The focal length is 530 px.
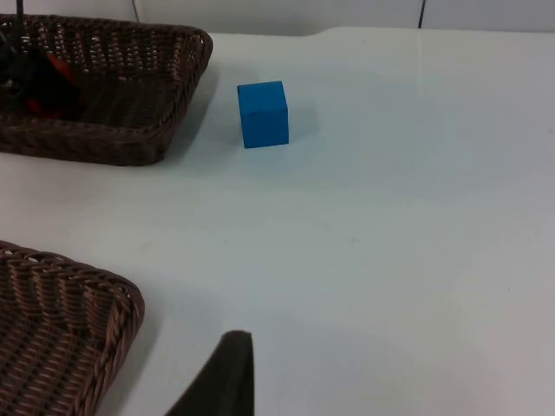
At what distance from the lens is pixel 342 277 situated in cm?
46.5

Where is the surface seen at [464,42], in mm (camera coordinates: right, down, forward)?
(245, -237, 697)

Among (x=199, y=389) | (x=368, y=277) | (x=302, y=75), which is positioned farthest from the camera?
(x=302, y=75)

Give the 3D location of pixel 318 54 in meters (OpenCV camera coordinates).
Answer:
(0.055, -0.221, 0.694)

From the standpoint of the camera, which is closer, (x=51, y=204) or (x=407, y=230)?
(x=407, y=230)

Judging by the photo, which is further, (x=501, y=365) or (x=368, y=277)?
(x=368, y=277)

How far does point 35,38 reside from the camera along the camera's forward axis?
64.7 centimetres

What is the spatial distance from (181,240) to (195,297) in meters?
0.07

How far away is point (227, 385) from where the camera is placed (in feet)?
0.30

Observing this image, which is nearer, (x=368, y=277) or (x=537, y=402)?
(x=537, y=402)

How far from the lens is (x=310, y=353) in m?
0.42

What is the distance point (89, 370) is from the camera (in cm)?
40.5

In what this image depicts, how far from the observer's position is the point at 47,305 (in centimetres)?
42.6

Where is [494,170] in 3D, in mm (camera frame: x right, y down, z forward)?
(222, -54, 544)

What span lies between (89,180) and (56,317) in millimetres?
178

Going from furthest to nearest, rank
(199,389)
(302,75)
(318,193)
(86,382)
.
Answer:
(302,75), (318,193), (86,382), (199,389)

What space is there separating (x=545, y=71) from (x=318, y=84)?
0.28m

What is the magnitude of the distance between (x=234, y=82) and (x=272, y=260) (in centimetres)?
28.0

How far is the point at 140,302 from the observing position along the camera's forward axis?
38.3 centimetres

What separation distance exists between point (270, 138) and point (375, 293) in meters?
0.21

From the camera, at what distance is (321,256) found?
48.1cm

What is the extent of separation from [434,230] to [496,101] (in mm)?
218

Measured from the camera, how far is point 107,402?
402mm
